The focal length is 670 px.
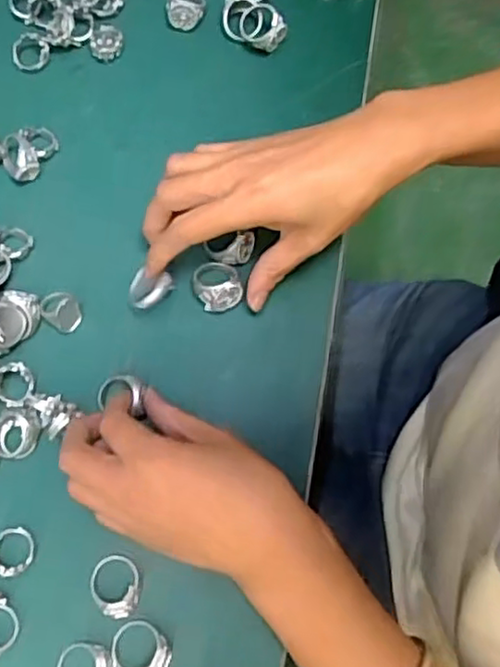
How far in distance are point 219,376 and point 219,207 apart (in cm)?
10.2

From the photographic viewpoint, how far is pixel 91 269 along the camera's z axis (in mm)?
397

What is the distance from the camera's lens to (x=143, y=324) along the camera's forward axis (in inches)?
15.52

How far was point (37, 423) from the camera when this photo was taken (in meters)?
0.36

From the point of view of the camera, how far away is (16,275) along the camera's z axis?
1.283 ft

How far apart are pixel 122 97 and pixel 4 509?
26.8cm

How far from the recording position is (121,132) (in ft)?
1.39

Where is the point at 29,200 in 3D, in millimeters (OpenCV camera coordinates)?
(-139, -83, 404)

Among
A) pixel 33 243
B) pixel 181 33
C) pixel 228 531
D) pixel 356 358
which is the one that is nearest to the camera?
pixel 228 531

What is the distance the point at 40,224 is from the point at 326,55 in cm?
22.0

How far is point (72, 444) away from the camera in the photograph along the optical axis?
33.4 cm

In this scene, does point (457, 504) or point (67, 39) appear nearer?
point (457, 504)

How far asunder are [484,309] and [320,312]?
0.20 metres

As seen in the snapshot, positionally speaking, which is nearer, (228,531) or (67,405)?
(228,531)

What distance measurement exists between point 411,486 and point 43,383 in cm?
25.9

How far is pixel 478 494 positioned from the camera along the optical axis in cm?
32.9

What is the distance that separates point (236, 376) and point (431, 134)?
167 millimetres

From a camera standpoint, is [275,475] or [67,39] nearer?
[275,475]

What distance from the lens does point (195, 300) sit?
39.6cm

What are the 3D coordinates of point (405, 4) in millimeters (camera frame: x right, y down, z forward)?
(291, -627, 1277)

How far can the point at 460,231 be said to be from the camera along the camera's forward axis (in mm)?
959

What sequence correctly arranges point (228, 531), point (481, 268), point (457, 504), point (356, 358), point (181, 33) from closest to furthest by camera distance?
1. point (228, 531)
2. point (457, 504)
3. point (181, 33)
4. point (356, 358)
5. point (481, 268)

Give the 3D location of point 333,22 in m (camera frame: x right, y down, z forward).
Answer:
(0.055, -0.210, 0.450)
